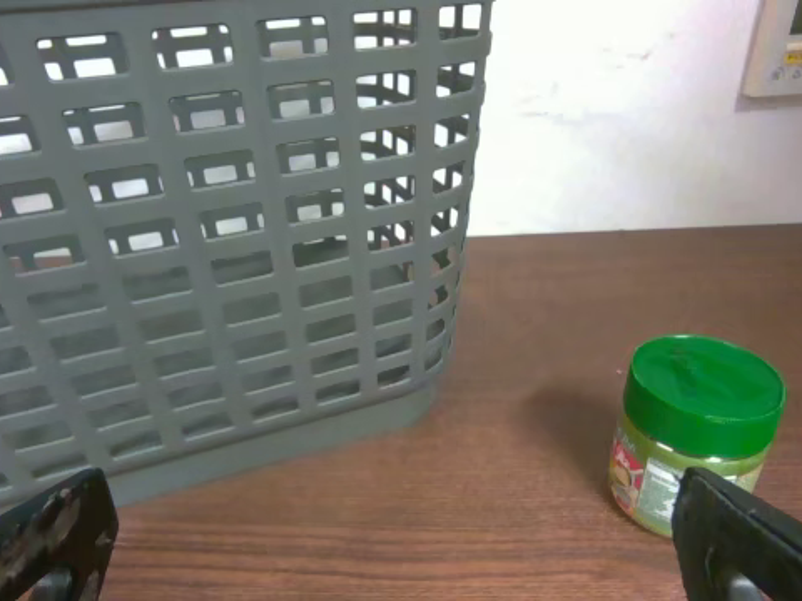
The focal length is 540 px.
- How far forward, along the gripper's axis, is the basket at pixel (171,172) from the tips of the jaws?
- 13.7 cm
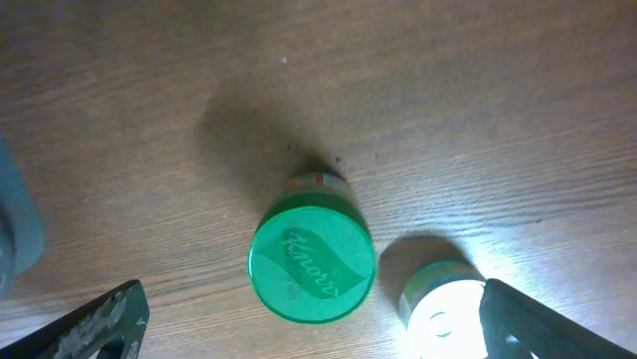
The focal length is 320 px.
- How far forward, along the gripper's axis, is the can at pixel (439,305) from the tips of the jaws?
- 9.6 cm
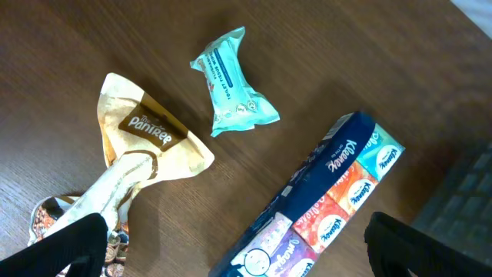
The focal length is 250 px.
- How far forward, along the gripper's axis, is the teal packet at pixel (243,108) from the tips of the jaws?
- 19.9 cm
